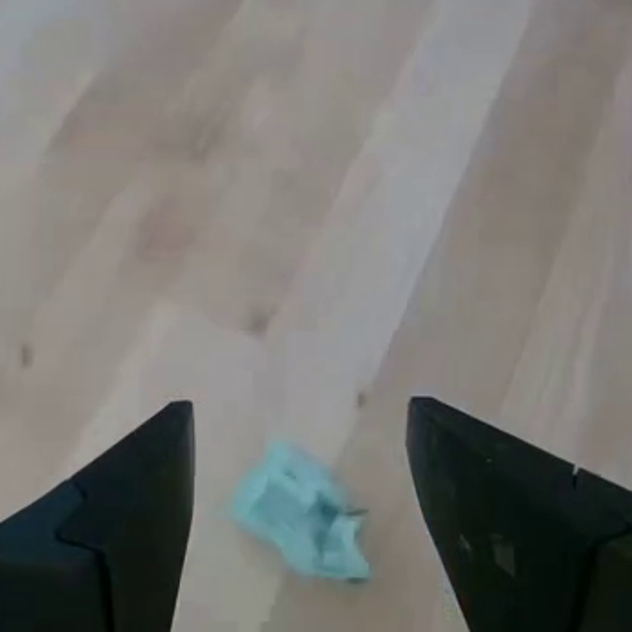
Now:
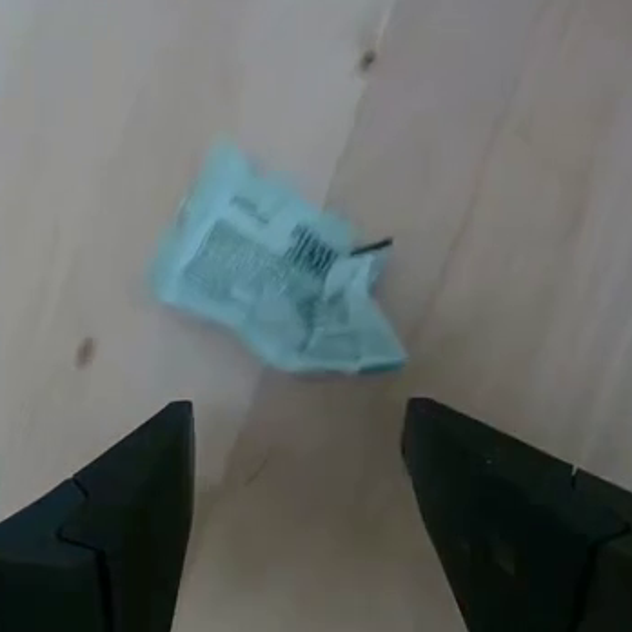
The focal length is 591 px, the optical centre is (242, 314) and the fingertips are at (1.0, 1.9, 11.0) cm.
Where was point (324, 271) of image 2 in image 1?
[330, 519]
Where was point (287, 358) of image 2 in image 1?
[306, 567]
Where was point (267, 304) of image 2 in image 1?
[298, 534]
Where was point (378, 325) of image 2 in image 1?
[357, 557]
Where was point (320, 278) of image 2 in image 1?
[328, 523]
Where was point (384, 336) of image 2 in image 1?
[359, 563]
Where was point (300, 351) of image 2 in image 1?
[313, 563]
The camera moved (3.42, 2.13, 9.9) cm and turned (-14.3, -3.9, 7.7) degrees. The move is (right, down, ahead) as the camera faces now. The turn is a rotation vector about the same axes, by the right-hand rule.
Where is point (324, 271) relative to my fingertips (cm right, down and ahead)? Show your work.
In image 1: (330, 519)
Lens distortion: small
With the camera's turn undone = (330, 519) rotated by (14.3, 3.9, -7.7) degrees = (382, 350)
Shift in y = 350 - 271 = 79 px
Pixels from centre = 350 - 314 = 36 px
Depth = (focal length * move down - pixels from centre * move ahead) / shift = (591 * 2.13 - 36 * 9.9) / 79 = (1258.83 - 356.4) / 79 = 902.43 / 79 = 11.4 cm
Right of the camera = (x - centre x) * depth / focal length = (324 - 242) * 11.4 / 591 = 1.6 cm
Down from the camera = (y - centre y) * depth / focal length = (271 - 314) * 11.4 / 591 = -0.8 cm
From the fingertips = (right, down, depth) - fingertips = (1.6, -0.8, 11.4) - (1.0, 1.9, 11.0) = (0.6, -2.7, 0.4) cm
Would closing now pinch that exact spot? no
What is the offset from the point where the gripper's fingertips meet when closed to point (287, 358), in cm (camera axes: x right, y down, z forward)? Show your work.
In image 1: (306, 567)
Lens distortion: small
With the camera's turn undone = (306, 567) rotated by (14.3, 3.9, -7.7) degrees = (363, 396)
Shift in x = 363 - 287 = 76 px
Pixels from centre = 363 - 242 = 121 px
Depth = (focal length * move right - pixels from centre * move ahead) / shift = (591 * 3.42 - 121 * 9.9) / 76 = (2021.22 - 1197.9) / 76 = 823.32 / 76 = 10.8 cm
Right of the camera = (x - centre x) * depth / focal length = (287 - 242) * 10.8 / 591 = 0.8 cm
Down from the camera = (y - centre y) * depth / focal length = (358 - 314) * 10.8 / 591 = 0.8 cm
From the fingertips = (right, down, depth) - fingertips = (0.8, 0.8, 10.8) - (1.0, 1.9, 11.0) = (-0.2, -1.1, -0.2) cm
Would closing now pinch that exact spot? maybe
